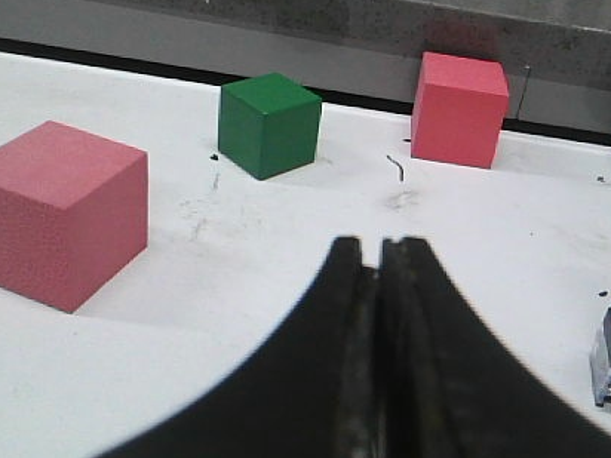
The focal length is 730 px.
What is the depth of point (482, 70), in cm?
53.2
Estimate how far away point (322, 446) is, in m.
0.061
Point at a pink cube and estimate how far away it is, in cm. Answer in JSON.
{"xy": [52, 205], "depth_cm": 31.6}
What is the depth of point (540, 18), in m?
0.548
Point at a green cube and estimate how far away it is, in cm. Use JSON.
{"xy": [270, 119], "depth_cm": 44.8}
